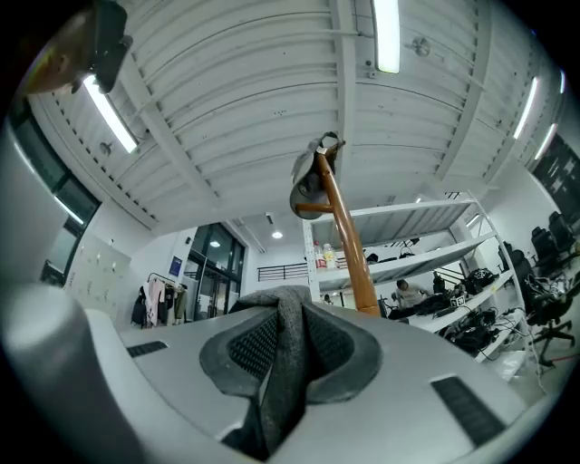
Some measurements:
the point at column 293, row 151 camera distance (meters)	1.540
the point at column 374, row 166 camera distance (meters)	1.697
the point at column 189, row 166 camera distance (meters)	1.442
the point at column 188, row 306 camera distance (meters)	3.053
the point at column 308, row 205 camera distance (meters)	0.293
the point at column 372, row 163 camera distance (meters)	1.660
